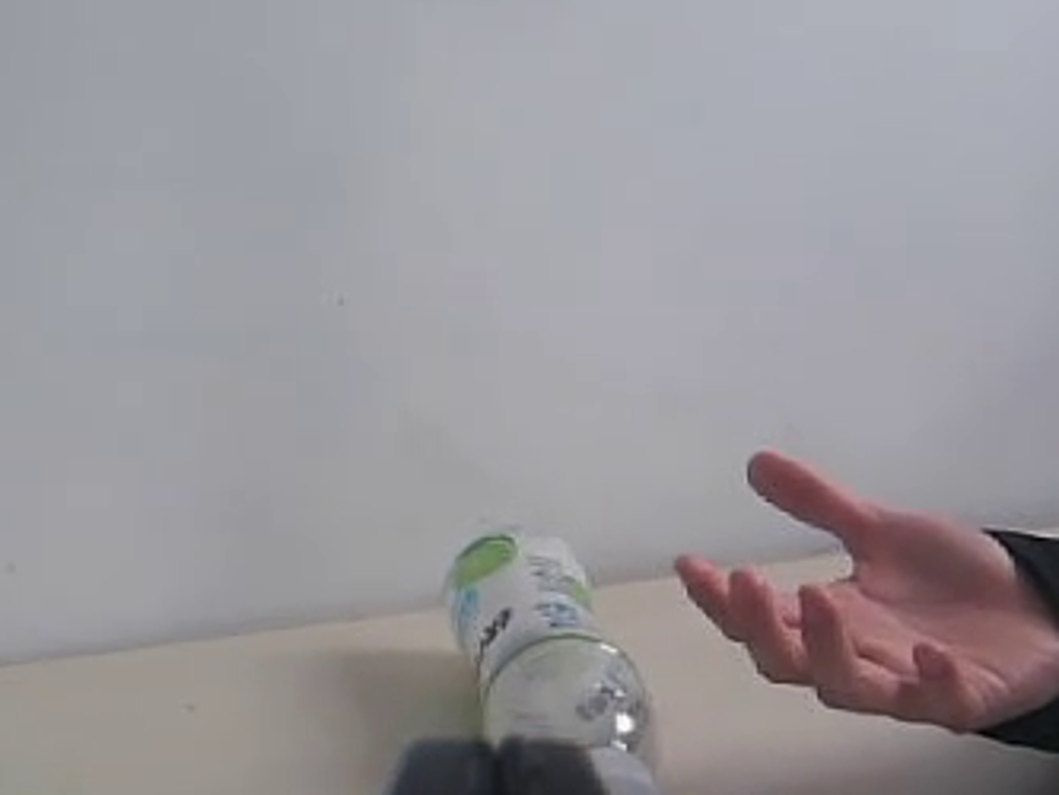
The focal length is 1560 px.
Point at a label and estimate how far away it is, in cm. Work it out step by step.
Location: (516, 586)
Opposite edges: (453, 626), (581, 569)
Size in the image = √((581 - 453)² + (626 - 569)²) = 140 px
Real size ≈ 6.5 cm
Distance from the camera = focal length · real size / size in the image = 1560 · 6.5 / 140 = 72.4 cm
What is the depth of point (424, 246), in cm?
74.3
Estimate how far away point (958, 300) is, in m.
0.905
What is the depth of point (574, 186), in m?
0.766
